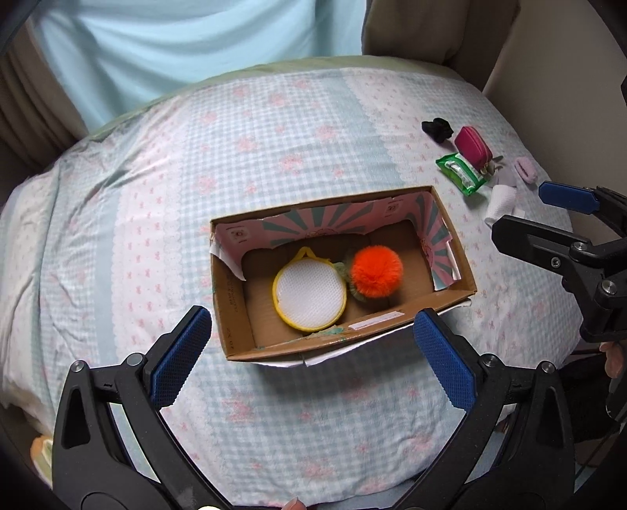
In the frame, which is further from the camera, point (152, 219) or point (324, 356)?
point (152, 219)

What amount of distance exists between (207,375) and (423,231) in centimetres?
40.3

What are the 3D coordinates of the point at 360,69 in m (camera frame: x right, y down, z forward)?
(0.138, -0.503, 0.564)

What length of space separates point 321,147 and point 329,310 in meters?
0.309

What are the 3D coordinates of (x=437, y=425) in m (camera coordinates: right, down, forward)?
(0.199, 0.294, 0.263)

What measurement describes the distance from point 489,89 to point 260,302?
115.6 cm

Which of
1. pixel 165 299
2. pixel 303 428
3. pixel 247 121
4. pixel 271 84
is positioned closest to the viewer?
pixel 303 428

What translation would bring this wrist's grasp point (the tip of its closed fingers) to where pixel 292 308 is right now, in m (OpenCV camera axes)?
(-0.029, 0.057, 0.191)

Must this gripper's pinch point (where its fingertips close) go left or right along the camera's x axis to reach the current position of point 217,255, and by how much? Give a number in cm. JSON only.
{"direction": "left", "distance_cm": 11.5}

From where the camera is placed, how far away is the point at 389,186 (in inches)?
16.80

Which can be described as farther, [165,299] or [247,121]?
[247,121]

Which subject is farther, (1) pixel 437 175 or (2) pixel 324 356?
(1) pixel 437 175

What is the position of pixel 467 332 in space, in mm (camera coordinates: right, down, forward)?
(258, 152, 323)

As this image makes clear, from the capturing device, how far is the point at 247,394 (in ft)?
0.949

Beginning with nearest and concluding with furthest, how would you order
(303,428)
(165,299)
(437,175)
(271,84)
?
(303,428), (165,299), (437,175), (271,84)

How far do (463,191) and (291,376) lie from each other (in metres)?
0.454

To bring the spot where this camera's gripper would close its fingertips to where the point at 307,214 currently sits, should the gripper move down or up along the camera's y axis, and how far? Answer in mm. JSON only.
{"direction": "up", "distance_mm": 71}

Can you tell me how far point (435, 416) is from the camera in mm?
270

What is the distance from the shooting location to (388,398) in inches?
11.32

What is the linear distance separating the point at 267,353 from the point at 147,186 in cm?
43.3

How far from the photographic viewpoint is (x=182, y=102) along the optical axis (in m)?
0.512

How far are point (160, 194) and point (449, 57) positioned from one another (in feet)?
3.502

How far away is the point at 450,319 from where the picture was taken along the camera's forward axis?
33.5 centimetres

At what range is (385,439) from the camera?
10.27 inches

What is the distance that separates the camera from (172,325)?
324 millimetres

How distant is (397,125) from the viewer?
1.587ft

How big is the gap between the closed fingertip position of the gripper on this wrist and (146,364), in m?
0.091
